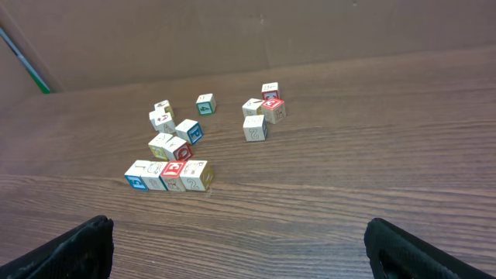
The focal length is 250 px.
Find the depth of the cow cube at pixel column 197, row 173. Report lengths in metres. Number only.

0.323

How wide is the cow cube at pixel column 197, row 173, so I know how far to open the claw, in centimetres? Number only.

4.6

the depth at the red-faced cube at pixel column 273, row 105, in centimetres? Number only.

41.4

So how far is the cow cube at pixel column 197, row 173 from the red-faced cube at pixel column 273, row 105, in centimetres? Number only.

17.2

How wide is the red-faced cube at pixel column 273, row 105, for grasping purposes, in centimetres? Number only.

3.7

